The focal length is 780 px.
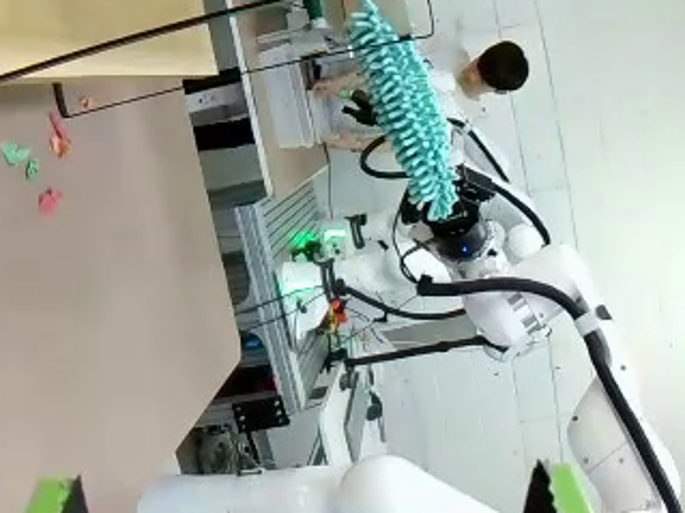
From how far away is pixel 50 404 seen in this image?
0.606 meters

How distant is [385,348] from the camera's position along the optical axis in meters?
2.963

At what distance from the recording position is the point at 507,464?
12.820 feet

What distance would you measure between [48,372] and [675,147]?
3.445 metres

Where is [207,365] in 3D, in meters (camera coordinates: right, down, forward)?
(-0.176, 0.143, 0.999)

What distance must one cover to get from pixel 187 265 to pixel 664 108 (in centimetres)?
308.1

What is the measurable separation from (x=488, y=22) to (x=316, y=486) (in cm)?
296.9

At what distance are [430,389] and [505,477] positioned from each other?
25.29 inches

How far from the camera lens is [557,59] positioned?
348.9 cm

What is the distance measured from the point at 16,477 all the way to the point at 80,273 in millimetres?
226

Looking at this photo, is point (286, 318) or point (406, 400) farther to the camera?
point (406, 400)

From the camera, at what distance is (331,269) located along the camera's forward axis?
7.725 feet

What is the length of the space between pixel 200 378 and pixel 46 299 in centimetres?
36.6

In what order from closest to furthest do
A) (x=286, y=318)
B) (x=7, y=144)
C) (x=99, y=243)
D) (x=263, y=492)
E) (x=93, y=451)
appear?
(x=7, y=144) → (x=93, y=451) → (x=99, y=243) → (x=263, y=492) → (x=286, y=318)

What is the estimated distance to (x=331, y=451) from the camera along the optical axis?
223.7 cm

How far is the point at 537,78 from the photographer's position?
3.523 m

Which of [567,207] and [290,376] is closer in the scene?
[290,376]

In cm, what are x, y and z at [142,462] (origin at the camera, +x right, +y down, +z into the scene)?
(-20.4, 21.2, 76.4)

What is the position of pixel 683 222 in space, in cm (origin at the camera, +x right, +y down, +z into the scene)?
(165.4, -17.0, 353.0)

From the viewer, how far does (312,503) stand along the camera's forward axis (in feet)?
3.211

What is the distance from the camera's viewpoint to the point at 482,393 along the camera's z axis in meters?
3.844

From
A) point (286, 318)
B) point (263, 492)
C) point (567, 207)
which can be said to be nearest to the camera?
point (263, 492)

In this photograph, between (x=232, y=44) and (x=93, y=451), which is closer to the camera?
(x=93, y=451)
